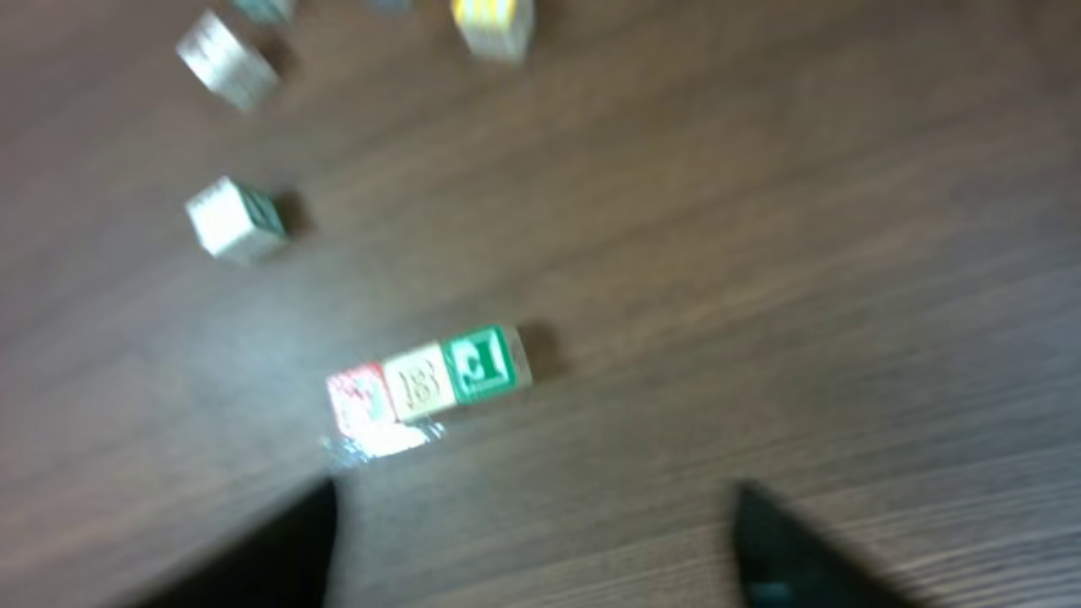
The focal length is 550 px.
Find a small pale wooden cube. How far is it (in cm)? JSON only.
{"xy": [230, 210], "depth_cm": 28.5}
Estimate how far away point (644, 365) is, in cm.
25.7
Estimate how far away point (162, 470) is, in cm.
31.4
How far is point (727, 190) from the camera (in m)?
0.257
